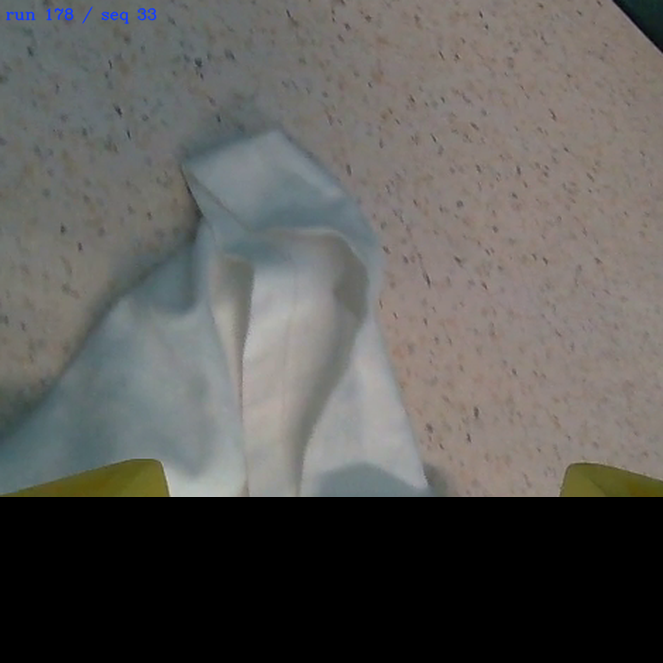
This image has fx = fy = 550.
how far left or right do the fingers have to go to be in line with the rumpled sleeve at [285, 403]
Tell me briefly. Best guess: 2.7 centimeters left.
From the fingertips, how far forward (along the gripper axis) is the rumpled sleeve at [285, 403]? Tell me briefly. Around 8.3 centimeters forward.
